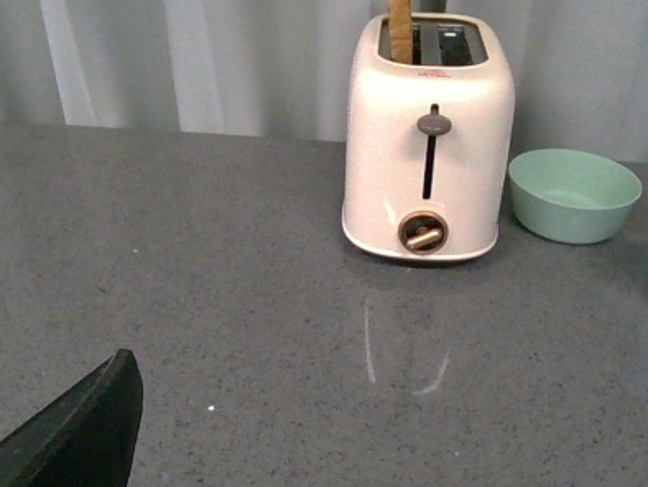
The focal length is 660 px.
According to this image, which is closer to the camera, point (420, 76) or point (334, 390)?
point (334, 390)

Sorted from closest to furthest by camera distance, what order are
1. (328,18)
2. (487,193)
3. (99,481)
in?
1. (99,481)
2. (487,193)
3. (328,18)

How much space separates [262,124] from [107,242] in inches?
10.92

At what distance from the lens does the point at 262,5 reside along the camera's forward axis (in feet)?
2.374

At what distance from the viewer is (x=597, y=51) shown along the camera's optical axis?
67.7 cm

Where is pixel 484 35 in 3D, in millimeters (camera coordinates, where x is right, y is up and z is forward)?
(145, 188, 588)

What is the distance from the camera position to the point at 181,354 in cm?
46.7

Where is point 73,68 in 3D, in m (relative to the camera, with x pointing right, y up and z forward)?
(-0.294, 0.205, 0.771)

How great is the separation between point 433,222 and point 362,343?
11.3cm

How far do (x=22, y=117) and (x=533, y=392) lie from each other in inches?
28.49

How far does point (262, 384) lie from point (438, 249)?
0.595 feet

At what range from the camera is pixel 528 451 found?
394mm

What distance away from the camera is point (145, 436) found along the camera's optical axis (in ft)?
1.323

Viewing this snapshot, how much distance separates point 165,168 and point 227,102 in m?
0.112

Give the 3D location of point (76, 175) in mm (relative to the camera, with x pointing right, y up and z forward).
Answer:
(-268, 74, 715)

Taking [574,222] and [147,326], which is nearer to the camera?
[147,326]

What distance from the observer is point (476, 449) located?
15.56 inches

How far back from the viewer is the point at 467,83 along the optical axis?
47.7 centimetres

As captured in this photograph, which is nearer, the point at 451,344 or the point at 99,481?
the point at 99,481

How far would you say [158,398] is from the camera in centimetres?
43.1

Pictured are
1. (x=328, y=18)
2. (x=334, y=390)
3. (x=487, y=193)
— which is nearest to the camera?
(x=334, y=390)

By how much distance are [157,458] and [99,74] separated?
21.03 inches

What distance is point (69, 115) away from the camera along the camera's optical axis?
82.3cm
